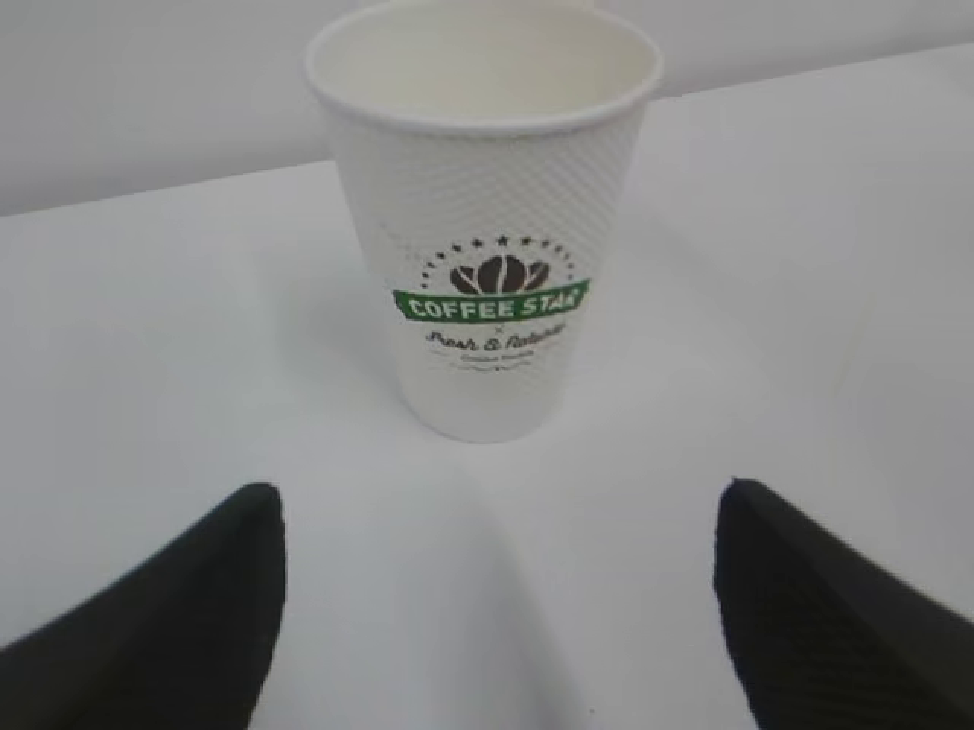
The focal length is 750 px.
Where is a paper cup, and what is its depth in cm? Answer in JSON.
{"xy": [484, 120], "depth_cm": 16.6}
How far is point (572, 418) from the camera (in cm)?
26.5
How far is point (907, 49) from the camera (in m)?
0.552
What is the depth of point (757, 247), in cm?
34.8
